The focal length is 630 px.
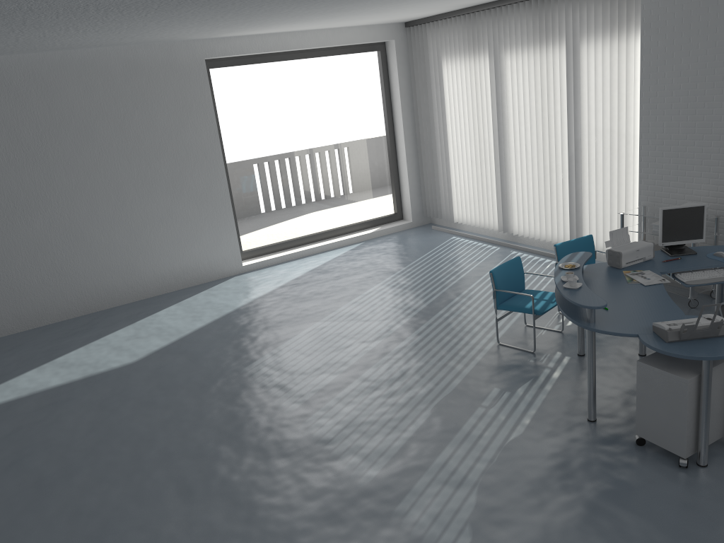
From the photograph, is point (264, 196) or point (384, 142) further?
point (384, 142)

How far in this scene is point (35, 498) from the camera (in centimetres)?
435

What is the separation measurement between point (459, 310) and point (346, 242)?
3494 millimetres

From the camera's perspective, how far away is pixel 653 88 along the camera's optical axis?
6.30 meters

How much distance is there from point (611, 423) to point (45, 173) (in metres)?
6.77

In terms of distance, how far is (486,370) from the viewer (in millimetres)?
5352

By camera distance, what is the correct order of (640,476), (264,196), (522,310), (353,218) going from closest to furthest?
1. (640,476)
2. (522,310)
3. (264,196)
4. (353,218)

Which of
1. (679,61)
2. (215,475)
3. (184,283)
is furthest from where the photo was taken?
(184,283)

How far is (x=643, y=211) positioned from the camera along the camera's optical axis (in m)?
6.43

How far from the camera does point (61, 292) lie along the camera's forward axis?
25.9ft

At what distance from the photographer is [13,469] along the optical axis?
15.6 feet

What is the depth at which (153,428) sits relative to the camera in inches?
200

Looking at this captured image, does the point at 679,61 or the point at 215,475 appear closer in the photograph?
the point at 215,475

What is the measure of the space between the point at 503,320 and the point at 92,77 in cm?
563

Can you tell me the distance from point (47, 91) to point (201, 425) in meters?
4.77

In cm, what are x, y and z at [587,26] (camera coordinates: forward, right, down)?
(683, 246, -267)

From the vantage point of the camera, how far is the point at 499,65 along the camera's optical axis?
8.21 metres

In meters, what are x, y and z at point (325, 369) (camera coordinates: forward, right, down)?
(5.74, -0.33, 0.90)

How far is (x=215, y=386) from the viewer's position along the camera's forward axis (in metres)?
5.67

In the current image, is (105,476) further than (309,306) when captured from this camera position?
No

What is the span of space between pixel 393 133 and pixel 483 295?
13.4ft

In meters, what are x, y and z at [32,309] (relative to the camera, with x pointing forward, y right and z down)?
(7.77, -4.09, 0.47)

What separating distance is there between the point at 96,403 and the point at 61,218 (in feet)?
10.1
